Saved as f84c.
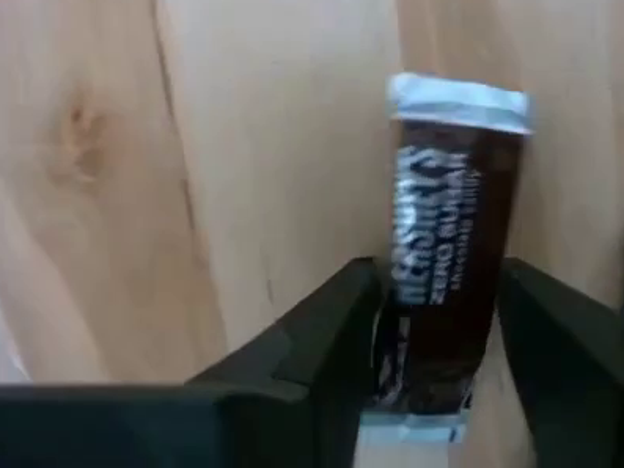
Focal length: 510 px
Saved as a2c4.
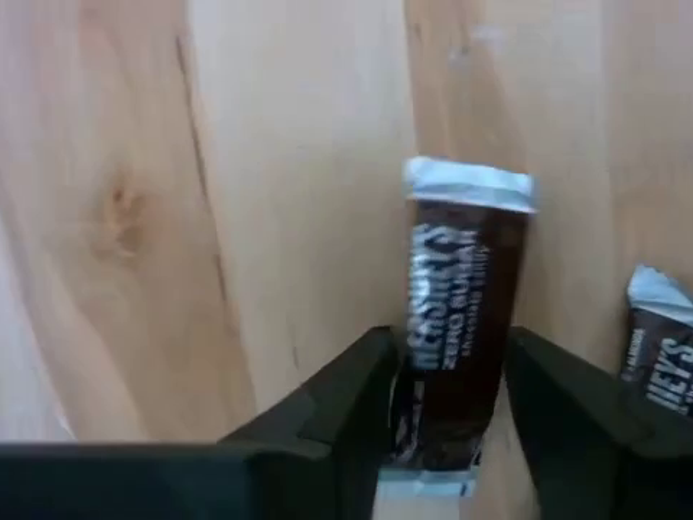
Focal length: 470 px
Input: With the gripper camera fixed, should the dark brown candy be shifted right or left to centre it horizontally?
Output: Left.
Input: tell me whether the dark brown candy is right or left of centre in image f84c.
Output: Right.
